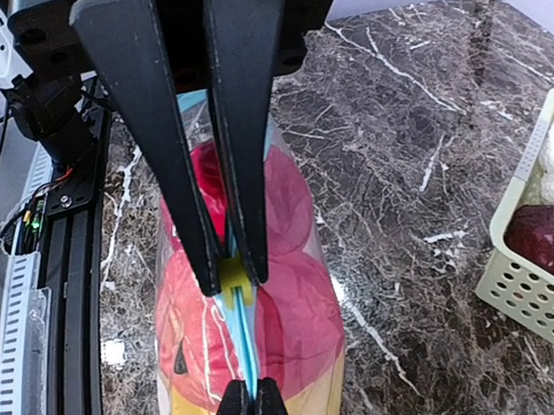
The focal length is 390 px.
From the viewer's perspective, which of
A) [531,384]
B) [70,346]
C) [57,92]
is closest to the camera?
[531,384]

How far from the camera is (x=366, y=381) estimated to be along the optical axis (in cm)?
26.3

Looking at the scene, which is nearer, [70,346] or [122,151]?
[70,346]

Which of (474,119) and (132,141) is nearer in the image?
(474,119)

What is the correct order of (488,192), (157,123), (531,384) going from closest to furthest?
1. (157,123)
2. (531,384)
3. (488,192)

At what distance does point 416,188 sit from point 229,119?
0.31 meters

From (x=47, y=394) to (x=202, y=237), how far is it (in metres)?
0.31

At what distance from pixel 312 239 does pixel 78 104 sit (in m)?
0.54

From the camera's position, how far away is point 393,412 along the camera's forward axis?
0.25 meters

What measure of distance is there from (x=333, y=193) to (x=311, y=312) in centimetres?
26.0

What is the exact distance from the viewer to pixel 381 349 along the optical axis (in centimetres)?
27.6

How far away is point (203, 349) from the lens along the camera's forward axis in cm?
10.6

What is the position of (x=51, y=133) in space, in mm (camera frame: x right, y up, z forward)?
(-263, 86, 402)

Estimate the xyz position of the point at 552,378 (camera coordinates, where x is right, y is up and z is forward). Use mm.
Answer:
(212, -131, 231)

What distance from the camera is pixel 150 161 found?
0.279 ft

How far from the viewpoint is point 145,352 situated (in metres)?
0.30

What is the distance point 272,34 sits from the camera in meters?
0.09

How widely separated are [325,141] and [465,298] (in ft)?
0.71

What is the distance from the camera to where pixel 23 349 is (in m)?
0.31

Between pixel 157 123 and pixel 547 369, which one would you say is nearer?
pixel 157 123

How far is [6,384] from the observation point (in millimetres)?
287

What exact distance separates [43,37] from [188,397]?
0.11 metres

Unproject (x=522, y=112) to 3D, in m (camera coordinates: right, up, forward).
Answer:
(0.294, 0.109, 0.398)
